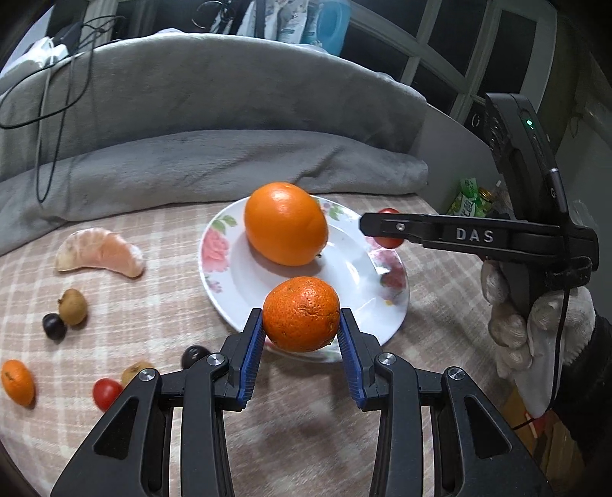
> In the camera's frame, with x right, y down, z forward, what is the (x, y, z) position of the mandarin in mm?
[0, 27, 102]
